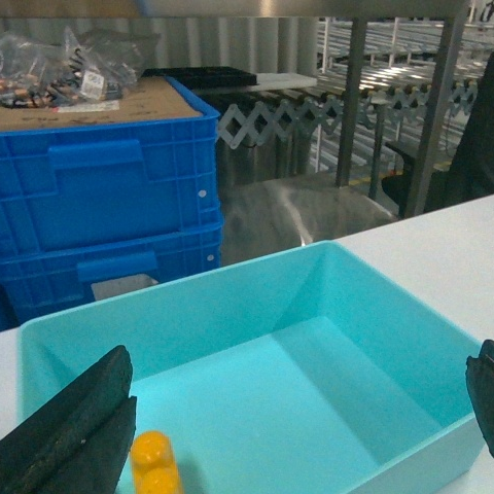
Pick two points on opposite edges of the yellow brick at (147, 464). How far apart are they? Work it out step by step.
Actual size ~ 3.0 cm
Opposite edges: (131, 467), (175, 461)
Size in the image = sqrt((175 - 131)**2 + (467 - 461)**2) = 44 px
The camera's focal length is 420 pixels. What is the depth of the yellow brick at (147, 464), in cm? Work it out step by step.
Distance from the camera = focal length * actual size / size in the image = 420 * 3.0 / 44 = 28.6 cm
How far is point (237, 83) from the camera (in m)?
1.592
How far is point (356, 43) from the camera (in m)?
1.332
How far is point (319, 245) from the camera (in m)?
0.458
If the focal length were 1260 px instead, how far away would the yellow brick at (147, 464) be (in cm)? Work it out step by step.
Distance from the camera = focal length * actual size / size in the image = 1260 * 3.0 / 44 = 85.9 cm
